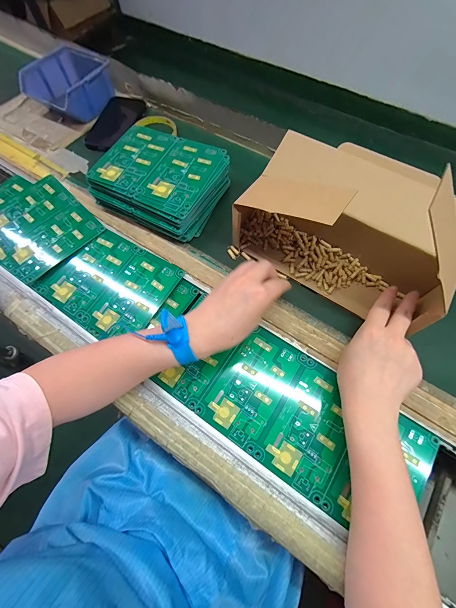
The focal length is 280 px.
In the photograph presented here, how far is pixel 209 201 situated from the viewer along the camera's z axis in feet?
1.381

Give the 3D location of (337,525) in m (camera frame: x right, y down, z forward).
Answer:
(0.111, 0.225, 0.280)

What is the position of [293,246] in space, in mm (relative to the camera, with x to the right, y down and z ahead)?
(95, -83, 398)

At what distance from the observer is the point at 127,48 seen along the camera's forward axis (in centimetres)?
204.6

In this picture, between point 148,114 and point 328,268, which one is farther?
point 148,114

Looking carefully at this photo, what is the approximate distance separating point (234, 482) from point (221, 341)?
5.97 inches

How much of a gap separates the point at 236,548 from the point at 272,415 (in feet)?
0.760

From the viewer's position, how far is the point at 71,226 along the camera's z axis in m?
0.438

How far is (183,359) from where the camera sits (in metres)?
0.296

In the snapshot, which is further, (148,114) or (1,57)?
(1,57)

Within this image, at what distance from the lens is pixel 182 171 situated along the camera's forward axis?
1.320 feet

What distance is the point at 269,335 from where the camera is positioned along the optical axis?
37.0 cm

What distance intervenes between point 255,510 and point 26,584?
0.641 ft

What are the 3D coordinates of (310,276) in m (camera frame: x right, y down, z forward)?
(0.115, -0.038, 0.383)

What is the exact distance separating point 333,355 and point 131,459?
1.146 feet

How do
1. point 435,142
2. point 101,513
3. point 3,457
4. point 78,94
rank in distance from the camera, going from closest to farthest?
point 3,457 → point 101,513 → point 78,94 → point 435,142

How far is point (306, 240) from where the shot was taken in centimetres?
39.2

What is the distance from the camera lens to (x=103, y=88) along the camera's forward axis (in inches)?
20.77

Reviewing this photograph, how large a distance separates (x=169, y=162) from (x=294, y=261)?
0.775 ft

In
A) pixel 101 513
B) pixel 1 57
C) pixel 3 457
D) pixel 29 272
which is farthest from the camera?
pixel 1 57

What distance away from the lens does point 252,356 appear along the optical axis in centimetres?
35.9

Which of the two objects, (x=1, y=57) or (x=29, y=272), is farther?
(x=1, y=57)

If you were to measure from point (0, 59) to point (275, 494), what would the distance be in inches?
45.75
